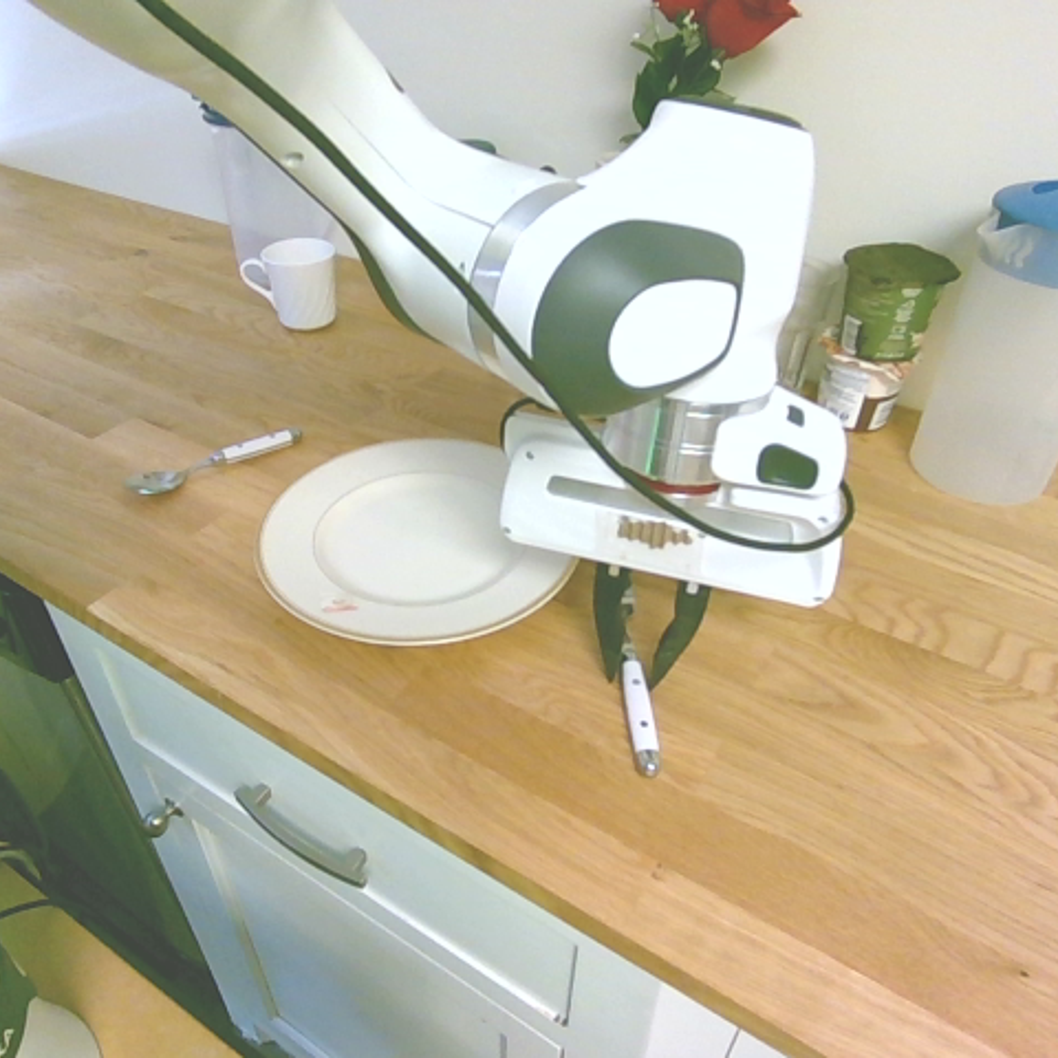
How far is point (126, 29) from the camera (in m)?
0.229
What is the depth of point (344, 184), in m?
0.382
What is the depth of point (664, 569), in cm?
51.2
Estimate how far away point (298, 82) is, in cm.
34.0
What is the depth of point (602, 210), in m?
0.347
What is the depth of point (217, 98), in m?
0.316
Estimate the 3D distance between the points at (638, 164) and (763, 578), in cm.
23.9
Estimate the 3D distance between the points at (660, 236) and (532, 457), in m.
0.181
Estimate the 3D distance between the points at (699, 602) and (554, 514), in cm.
10.2
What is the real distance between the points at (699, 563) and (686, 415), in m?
0.105
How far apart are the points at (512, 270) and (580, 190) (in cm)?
4.6
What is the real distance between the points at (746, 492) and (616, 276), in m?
0.168
